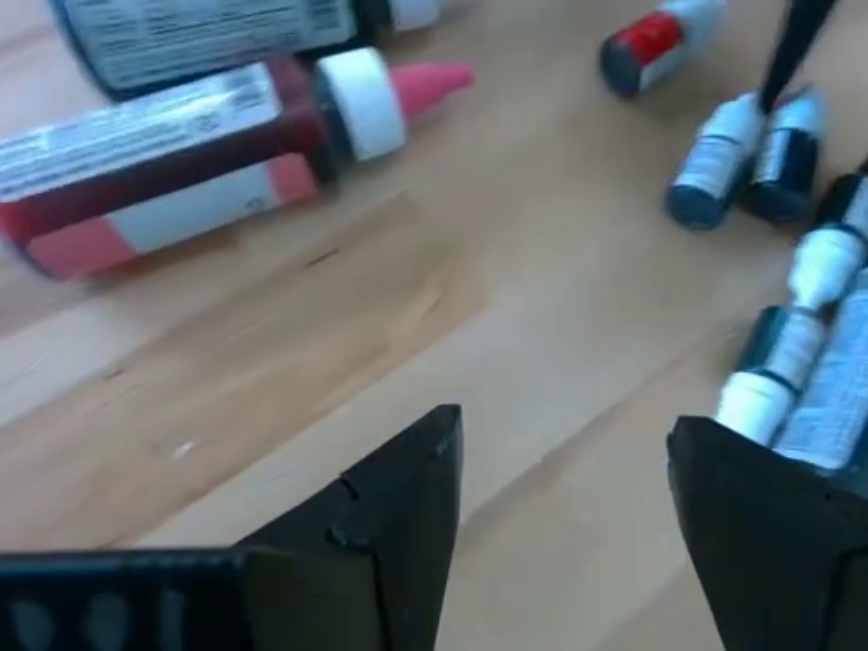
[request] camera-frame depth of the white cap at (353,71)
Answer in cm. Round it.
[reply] 15 centimeters.
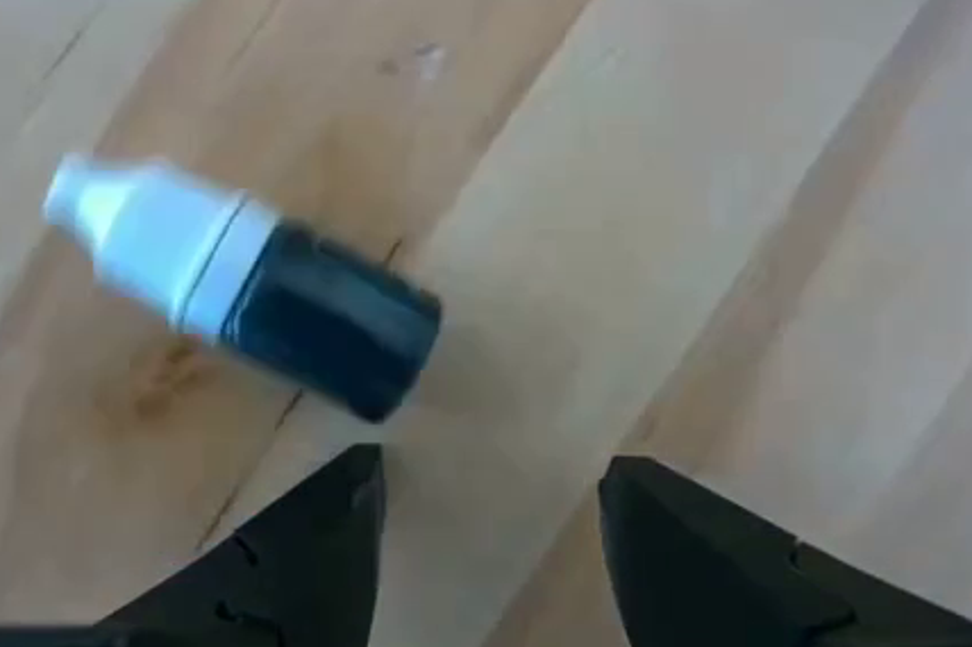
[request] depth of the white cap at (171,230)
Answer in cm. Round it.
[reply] 9 centimeters.
